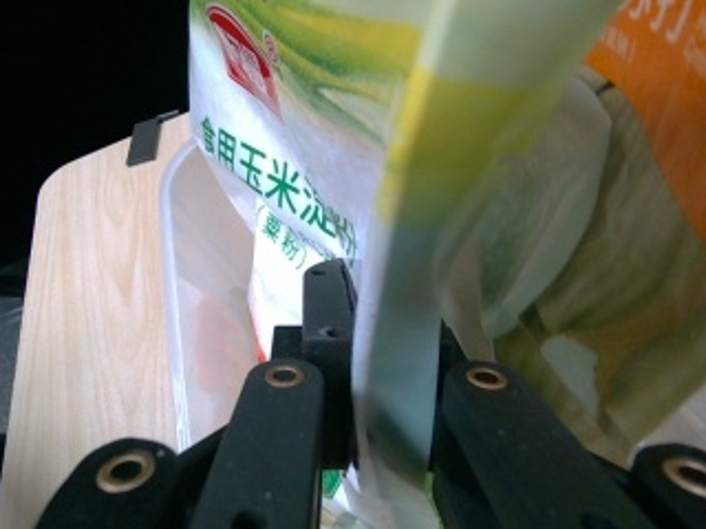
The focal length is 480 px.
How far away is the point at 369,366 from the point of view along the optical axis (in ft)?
0.235

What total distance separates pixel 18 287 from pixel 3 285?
3.7 cm

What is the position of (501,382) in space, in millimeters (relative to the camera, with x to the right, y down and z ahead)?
(22, 17, 73)

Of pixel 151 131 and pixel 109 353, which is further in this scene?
pixel 151 131

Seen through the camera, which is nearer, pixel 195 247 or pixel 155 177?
pixel 195 247

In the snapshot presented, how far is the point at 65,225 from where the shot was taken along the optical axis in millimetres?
302

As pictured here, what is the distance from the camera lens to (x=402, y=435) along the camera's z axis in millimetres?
76

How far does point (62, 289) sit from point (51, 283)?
0.012m

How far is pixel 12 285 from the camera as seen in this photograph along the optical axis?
3.523 ft

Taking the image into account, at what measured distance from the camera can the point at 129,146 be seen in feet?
1.103

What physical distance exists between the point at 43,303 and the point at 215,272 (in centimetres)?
16.7

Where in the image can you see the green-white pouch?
(415, 199)

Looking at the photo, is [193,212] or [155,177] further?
[155,177]

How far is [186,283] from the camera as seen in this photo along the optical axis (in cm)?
14.3

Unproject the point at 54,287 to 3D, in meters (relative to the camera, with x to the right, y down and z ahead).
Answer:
(-0.181, 0.014, 0.272)

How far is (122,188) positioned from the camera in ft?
1.019

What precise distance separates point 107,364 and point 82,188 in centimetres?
15.0

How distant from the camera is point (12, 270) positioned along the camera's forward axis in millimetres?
1019
